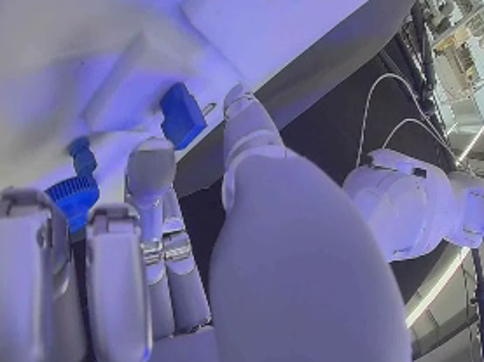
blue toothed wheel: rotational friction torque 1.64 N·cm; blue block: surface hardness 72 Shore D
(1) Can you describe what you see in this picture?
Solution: Pale robot fingers reach toward a few small blue objects on a white surface, with another pale robotic part, thin cables and a cluttered room in the background.
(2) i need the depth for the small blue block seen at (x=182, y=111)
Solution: 12.5 cm
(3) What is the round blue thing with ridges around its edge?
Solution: It looks like a blue toothed wheel, similar to a gear or a ridged cap.
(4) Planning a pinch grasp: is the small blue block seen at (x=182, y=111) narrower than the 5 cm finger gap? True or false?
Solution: true
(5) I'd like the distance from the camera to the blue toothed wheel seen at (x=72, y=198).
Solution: 15.1 cm
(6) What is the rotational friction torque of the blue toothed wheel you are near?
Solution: The blue toothed wheel's rotational friction torque is 1.64 N·cm.
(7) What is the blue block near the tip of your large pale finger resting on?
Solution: A pale white surface.
